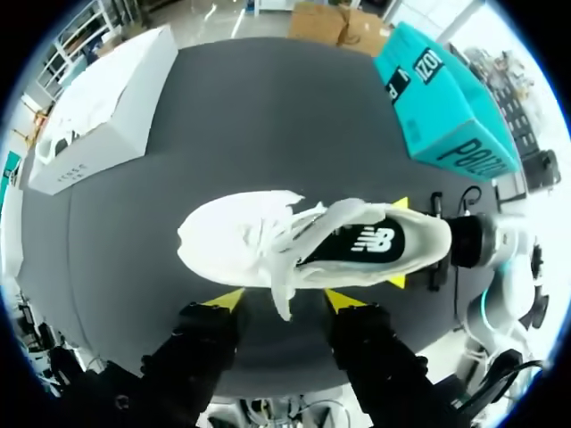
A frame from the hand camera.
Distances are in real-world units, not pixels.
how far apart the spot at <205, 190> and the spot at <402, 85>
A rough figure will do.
I'd say 40 centimetres.
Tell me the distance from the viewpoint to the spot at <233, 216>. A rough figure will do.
17 centimetres from the camera.
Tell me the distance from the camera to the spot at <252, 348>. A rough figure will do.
That's 21 centimetres.
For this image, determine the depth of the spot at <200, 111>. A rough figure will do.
Roughly 24 centimetres.
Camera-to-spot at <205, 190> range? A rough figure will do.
Looks like 23 centimetres.
